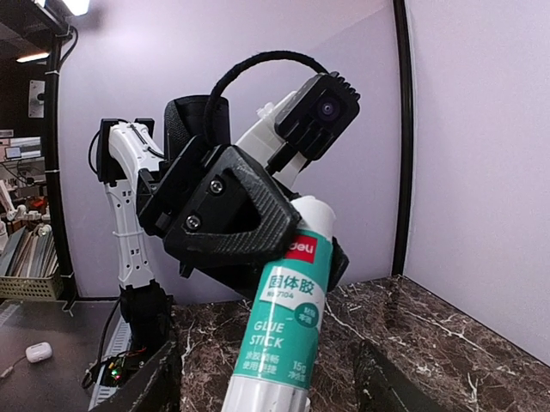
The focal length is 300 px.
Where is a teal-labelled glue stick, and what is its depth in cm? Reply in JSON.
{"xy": [271, 375], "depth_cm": 7.2}
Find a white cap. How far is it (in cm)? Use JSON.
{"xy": [318, 215], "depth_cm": 10.7}
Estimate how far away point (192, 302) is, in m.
0.782
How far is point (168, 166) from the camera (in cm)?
26.3
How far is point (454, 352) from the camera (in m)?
0.471
